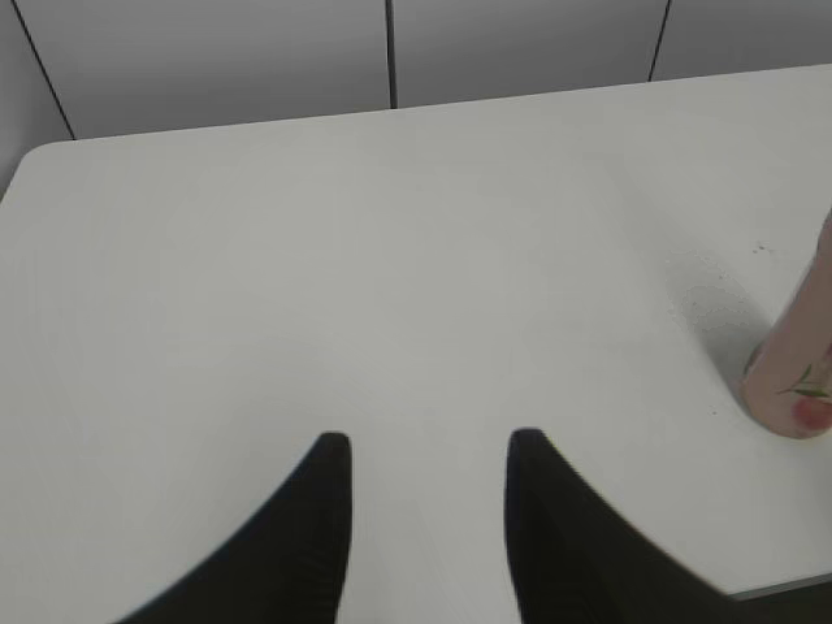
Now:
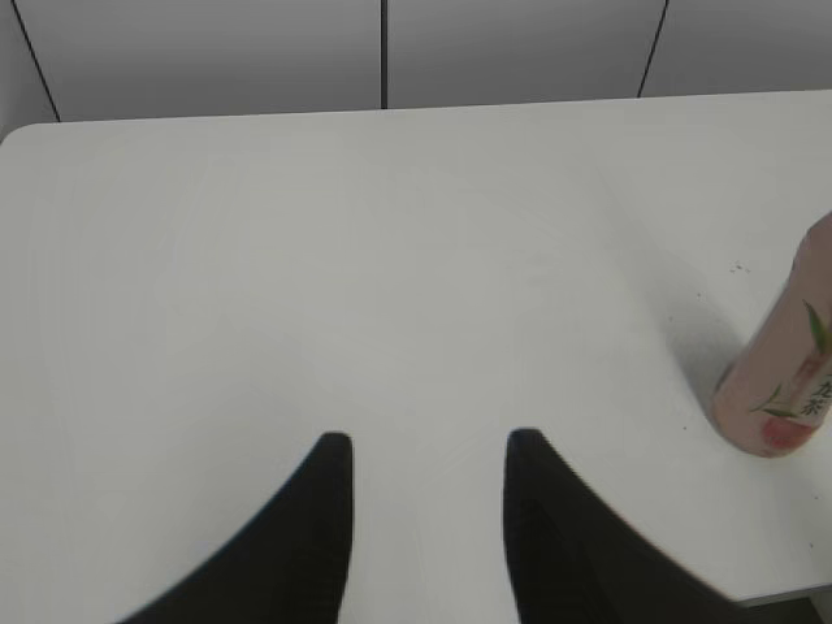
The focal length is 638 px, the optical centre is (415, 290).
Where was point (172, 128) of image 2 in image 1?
[184, 138]
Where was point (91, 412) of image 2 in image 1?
[120, 424]
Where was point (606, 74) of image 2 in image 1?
[615, 60]
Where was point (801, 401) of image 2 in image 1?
[830, 379]
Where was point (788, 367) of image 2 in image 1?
[817, 346]
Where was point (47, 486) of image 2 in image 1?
[81, 499]
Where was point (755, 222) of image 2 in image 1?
[776, 201]
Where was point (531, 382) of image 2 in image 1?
[554, 374]
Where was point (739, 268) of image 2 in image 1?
[761, 248]
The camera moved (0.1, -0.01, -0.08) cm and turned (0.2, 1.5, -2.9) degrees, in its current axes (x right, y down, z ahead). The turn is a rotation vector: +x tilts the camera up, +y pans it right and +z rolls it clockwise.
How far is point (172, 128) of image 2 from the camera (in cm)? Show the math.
Match in image 1: (184, 138)
Lens distortion: small
With the camera's turn undone = (184, 138) rotated by (-0.2, -1.5, 2.9) degrees = (173, 127)
Disparity in x = 173 − 172 = 1 px, too small to triangulate
Depth by eye ≈ 67.0 cm
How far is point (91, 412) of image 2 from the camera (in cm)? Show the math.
Match in image 1: (120, 424)
Lens distortion: small
With the camera's turn undone = (120, 424) rotated by (-0.2, -1.5, 2.9) degrees = (93, 412)
Disparity in x = 93 − 91 = 2 px, too small to triangulate
Depth by eye ≈ 42.5 cm
